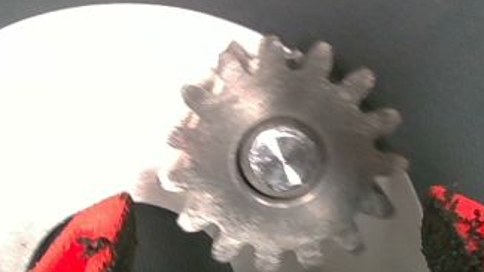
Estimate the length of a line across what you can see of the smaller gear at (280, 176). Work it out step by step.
Physical size ≈ 3.8 cm
Edge pixels: (257, 265), (317, 44)
Apparent size = √((317 − 257)² + (265 − 44)²) = 229 px
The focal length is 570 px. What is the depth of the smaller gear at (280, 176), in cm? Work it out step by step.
Depth = focal length × physical size ÷ apparent size = 570 × 3.8 ÷ 229 = 9.5 cm
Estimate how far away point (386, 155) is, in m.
0.093
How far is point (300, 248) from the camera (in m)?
0.094
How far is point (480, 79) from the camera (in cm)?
12.8
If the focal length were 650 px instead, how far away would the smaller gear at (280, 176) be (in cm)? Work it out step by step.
Depth = focal length × physical size ÷ apparent size = 650 × 3.8 ÷ 229 = 10.8 cm
